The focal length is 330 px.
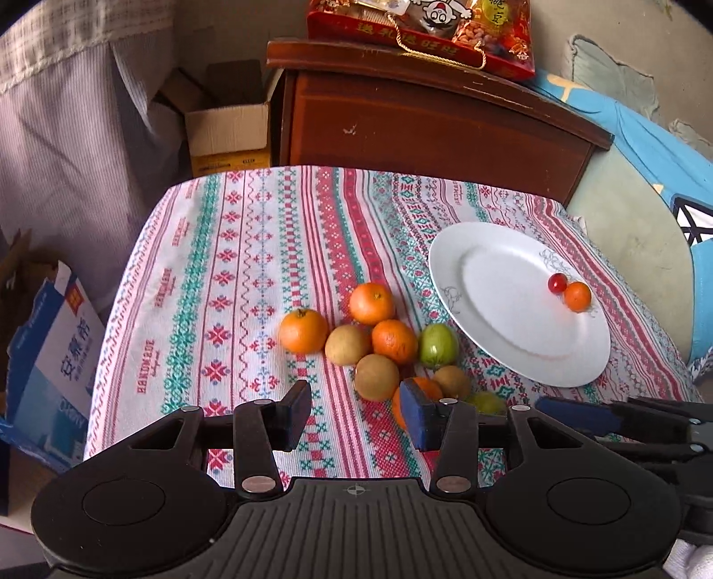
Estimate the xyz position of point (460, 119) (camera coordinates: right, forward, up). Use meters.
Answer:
(0.121, 0.333, 0.223)

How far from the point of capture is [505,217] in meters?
0.393

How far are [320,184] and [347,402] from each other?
24.3 centimetres

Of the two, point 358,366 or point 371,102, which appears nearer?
point 358,366

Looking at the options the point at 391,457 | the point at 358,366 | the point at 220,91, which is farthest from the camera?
the point at 220,91

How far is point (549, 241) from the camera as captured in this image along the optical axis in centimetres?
38.6

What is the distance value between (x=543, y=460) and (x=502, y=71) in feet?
2.097

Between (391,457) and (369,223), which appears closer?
(391,457)

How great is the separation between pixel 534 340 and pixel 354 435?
0.573 ft

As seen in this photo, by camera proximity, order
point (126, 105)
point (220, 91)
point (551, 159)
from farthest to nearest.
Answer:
point (220, 91) → point (551, 159) → point (126, 105)

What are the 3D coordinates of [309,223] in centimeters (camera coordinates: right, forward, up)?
(-4.7, 31.5, 8.3)

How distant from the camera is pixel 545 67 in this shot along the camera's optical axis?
54.1 cm

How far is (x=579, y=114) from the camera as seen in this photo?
32.9 centimetres

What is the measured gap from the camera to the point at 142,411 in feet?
0.539

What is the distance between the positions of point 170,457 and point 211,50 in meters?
0.773

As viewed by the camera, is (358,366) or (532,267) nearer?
(358,366)

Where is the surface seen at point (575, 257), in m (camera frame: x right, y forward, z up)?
(0.287, 0.369, 0.067)

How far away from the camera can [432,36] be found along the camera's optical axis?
0.393 m

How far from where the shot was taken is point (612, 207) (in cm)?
38.2

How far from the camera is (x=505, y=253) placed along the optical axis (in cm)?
33.1

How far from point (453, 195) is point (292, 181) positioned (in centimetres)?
20.0

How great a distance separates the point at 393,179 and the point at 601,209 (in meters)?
0.345

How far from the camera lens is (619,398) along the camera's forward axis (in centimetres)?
23.0
